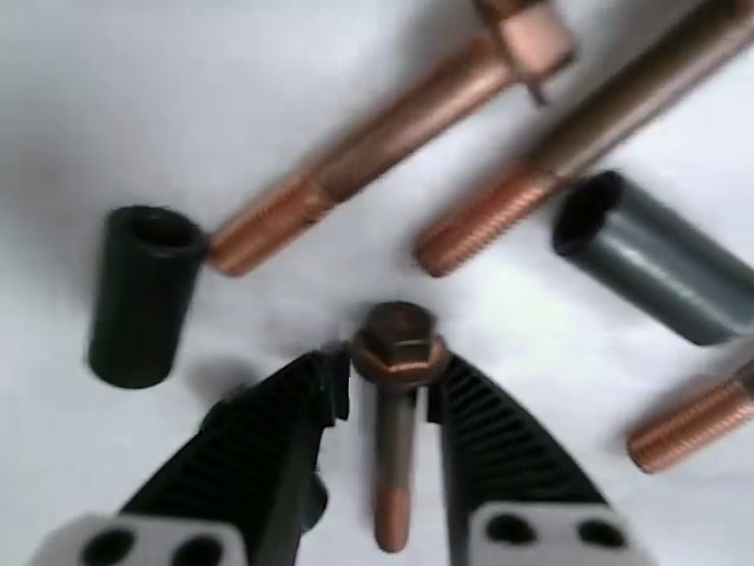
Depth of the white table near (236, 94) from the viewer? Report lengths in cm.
roughly 8.9 centimetres
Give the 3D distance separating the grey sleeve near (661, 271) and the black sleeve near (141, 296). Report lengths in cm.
roughly 8.4 centimetres
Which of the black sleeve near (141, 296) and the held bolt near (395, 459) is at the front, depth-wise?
the black sleeve
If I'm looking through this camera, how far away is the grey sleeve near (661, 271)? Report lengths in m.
roughly 0.080 metres
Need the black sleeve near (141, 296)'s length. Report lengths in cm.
roughly 3.5 centimetres
